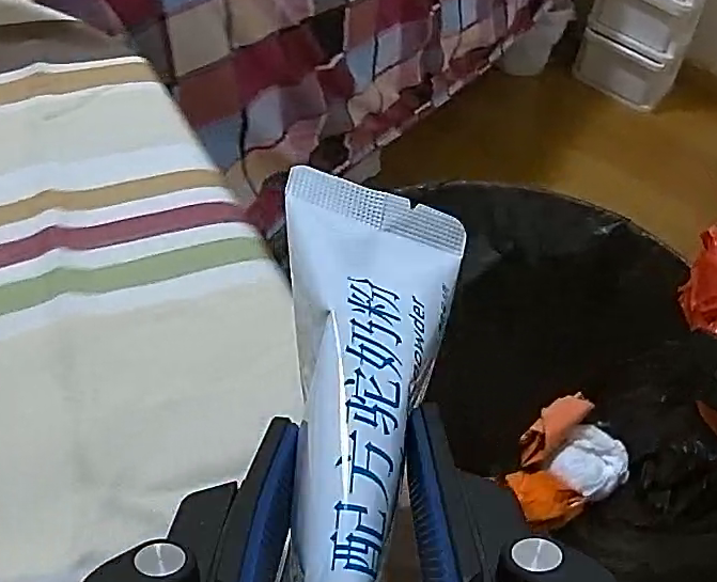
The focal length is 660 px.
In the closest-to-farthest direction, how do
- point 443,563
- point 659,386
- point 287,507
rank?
point 443,563 → point 287,507 → point 659,386

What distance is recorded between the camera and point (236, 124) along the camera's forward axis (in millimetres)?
598

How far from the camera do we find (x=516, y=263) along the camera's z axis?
0.382 meters

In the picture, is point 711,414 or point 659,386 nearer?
point 711,414

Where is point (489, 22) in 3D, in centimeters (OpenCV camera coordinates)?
(23.2, -46.9, 106.9)

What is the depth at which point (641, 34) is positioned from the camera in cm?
156.9

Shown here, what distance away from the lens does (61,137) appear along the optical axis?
23.8cm

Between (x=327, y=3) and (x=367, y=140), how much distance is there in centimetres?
25.1

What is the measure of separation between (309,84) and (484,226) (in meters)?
0.377

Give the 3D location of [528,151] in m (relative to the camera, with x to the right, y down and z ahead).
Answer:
(0.390, -0.318, 1.445)

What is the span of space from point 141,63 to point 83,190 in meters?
0.102

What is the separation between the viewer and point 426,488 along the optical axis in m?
0.095

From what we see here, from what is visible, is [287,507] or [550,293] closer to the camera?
[287,507]

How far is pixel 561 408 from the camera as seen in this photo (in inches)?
15.23

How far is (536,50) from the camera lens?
5.295 ft

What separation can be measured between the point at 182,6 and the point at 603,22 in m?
1.492

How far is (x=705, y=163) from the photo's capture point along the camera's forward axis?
5.112 feet

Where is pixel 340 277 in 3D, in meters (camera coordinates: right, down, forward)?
(-0.003, -0.003, 0.124)

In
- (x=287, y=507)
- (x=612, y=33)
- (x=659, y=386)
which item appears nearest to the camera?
(x=287, y=507)

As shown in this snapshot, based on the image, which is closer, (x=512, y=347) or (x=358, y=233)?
(x=358, y=233)

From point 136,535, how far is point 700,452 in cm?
30.8

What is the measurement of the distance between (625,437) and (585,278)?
10.8 cm

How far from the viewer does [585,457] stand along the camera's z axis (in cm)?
38.2
